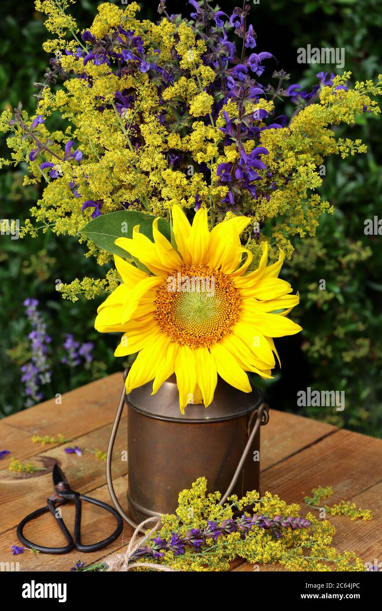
Determine the physical width of the knotted twine.
(1) 0.03 m
(2) 0.05 m
2

Estimate, in the real 3D scene, the distance from the copper milk can at (187, 446) to the vintage scissors at (63, 499).
(1) 0.11 m
(2) 0.17 m
(3) 0.07 m
(4) 0.26 m
2

Width of the sunflower greater than 0.29 m?
(1) No
(2) Yes
1

